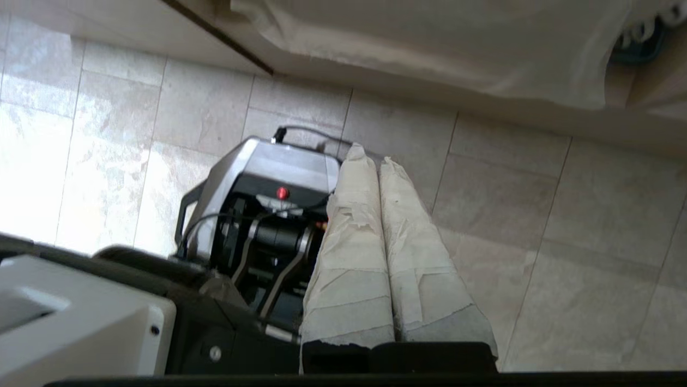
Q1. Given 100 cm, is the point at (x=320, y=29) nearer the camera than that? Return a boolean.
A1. True

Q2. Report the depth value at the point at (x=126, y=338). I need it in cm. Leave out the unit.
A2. 32.0

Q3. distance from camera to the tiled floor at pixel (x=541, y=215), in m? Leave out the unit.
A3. 1.050

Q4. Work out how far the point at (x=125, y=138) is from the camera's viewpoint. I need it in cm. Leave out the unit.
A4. 127.0

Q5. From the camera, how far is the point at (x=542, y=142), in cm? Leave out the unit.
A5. 102.3

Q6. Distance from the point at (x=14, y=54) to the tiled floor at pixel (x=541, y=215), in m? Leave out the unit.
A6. 1.923

